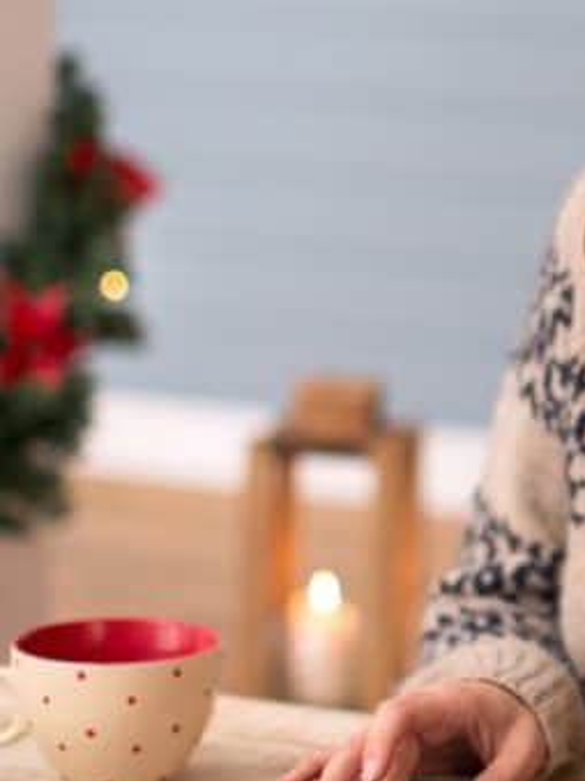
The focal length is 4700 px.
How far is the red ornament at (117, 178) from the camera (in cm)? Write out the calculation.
Endpoints: (68, 148), (156, 197)
Physical size ≈ 10.4 cm
Apparent size = √((156 − 68)² + (197 − 148)²) = 101 px
Distance from the camera = focal length × physical size / apparent size = 4700 × 10.4 / 101 = 484.0 cm
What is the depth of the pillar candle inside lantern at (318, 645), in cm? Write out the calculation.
Endpoints: (327, 568), (316, 705)
Physical size ≈ 13.1 cm
Apparent size = √((327 − 316)² + (705 − 568)²) = 137 px
Distance from the camera = focal length × physical size / apparent size = 4700 × 13.1 / 137 = 449.4 cm
